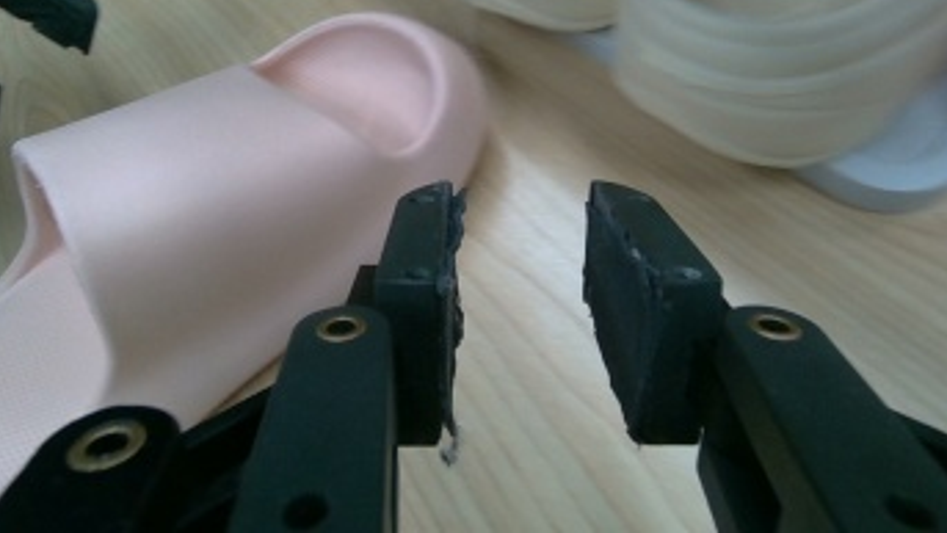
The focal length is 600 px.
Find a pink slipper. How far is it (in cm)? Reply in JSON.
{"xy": [213, 194], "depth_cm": 16.7}
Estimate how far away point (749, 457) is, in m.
0.07
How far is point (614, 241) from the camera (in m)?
0.09
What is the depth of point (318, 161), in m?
0.18
